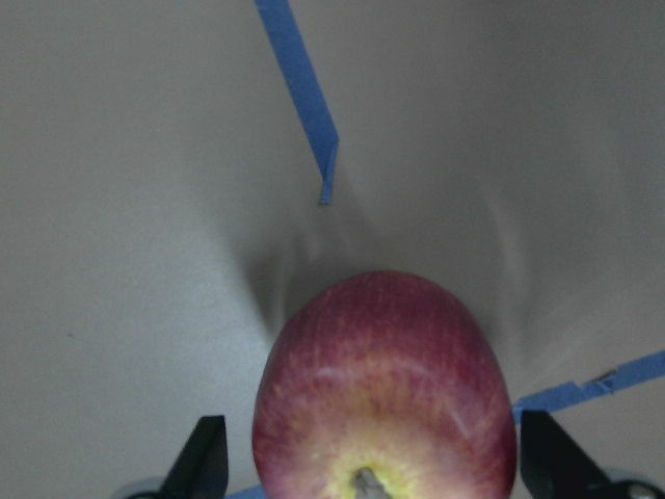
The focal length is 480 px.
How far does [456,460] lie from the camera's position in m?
0.112

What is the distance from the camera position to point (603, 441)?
182mm

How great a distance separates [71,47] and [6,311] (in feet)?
0.325

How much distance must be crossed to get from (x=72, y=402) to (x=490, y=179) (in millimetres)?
177

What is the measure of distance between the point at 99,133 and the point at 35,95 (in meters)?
0.024

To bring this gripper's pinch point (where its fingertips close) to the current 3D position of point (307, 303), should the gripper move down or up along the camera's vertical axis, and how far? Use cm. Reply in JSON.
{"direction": "up", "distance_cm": 3.8}

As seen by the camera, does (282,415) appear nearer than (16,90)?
Yes

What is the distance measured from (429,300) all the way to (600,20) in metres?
0.103

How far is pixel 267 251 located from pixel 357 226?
0.108ft

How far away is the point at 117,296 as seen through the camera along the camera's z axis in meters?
0.177

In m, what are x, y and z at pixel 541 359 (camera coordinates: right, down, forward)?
(0.075, 0.040, 0.175)

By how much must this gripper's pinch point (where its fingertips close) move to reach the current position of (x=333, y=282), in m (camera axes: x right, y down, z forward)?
(-0.012, -0.046, 0.012)

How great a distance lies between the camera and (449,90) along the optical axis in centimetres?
15.6

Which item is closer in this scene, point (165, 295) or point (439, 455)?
point (439, 455)

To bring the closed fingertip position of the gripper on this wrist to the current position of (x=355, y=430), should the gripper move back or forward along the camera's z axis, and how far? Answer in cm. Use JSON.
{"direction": "back", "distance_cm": 4.7}

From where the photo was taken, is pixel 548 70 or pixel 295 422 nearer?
pixel 295 422

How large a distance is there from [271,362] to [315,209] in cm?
5.6

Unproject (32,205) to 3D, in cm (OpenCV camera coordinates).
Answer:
(-10.7, -1.6, 17.0)

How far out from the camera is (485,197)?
0.535 feet

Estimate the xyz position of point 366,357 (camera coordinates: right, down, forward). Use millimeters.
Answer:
(8, 26, 116)

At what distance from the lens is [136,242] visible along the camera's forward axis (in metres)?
0.172

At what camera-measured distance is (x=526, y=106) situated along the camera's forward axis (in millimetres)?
156

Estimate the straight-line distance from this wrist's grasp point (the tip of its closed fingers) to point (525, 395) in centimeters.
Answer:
6.2

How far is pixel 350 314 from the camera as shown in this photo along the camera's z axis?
12.6cm

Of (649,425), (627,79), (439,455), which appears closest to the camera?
(439,455)

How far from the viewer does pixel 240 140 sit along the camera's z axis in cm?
16.2

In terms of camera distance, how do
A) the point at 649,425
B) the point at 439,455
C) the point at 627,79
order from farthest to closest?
the point at 649,425 > the point at 627,79 > the point at 439,455
